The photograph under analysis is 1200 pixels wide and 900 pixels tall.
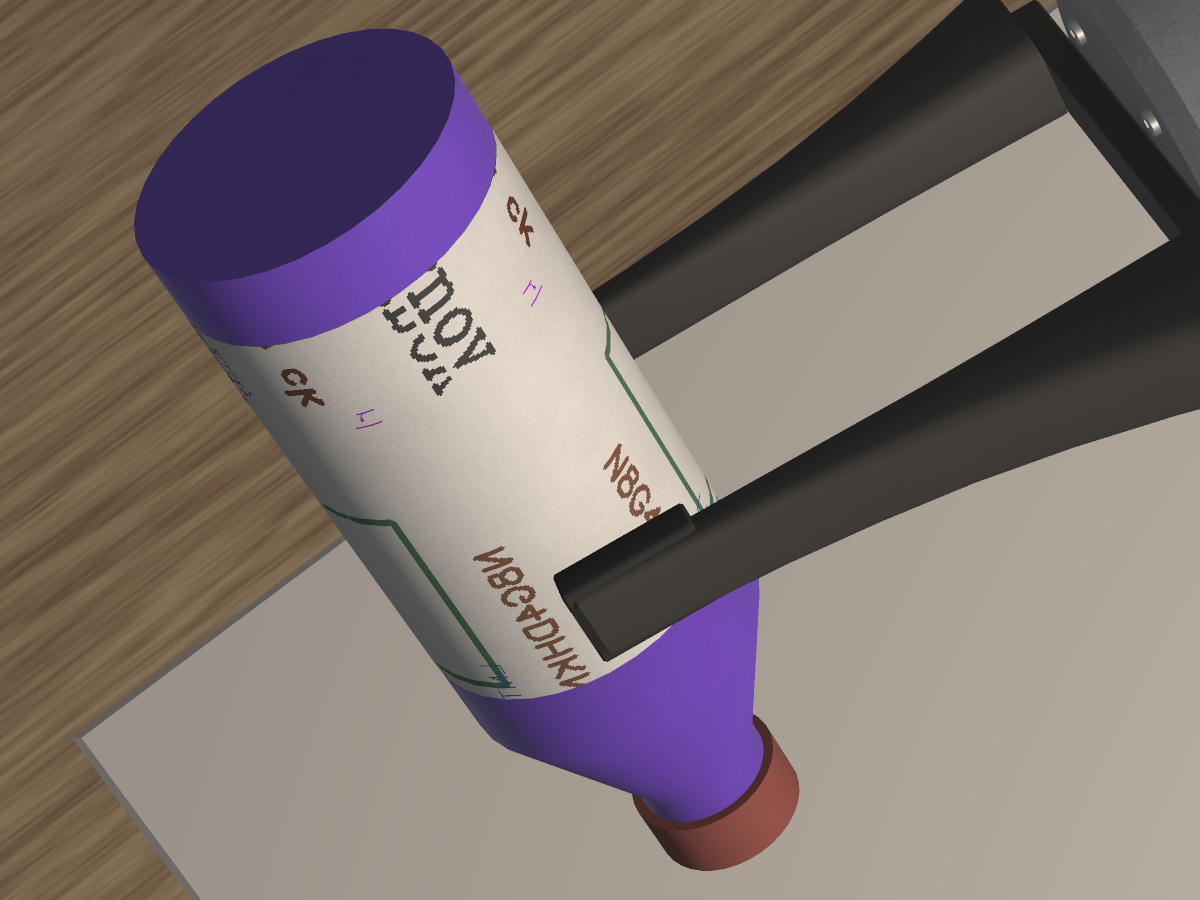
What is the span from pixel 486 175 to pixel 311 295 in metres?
0.036

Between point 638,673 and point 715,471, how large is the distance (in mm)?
284

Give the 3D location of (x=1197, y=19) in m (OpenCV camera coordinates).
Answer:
(0.100, -0.072, 0.572)

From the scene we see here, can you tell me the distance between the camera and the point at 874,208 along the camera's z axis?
2.095 ft

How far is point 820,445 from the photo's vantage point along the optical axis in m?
0.580

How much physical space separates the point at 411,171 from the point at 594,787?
13.87 inches

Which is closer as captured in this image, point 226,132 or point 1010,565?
point 226,132

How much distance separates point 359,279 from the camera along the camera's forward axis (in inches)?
21.37

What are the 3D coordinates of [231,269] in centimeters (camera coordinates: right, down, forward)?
(-5.9, -2.9, 54.5)

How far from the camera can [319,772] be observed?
870mm

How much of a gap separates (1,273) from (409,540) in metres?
1.138

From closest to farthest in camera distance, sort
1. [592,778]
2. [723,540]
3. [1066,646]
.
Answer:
[723,540], [592,778], [1066,646]

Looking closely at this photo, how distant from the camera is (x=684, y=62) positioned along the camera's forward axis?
1.703 metres

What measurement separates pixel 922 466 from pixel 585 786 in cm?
31.1

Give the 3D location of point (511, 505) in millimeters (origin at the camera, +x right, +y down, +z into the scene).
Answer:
(-15, 9, 576)

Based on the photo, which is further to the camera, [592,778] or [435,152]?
[592,778]

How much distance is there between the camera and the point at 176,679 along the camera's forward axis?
0.876 m

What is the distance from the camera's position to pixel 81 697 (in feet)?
5.363

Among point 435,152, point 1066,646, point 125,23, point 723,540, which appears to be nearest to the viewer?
point 435,152

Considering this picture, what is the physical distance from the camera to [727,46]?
5.592 feet

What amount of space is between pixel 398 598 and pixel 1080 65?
15.8 cm

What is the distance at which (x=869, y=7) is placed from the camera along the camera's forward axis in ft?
5.603
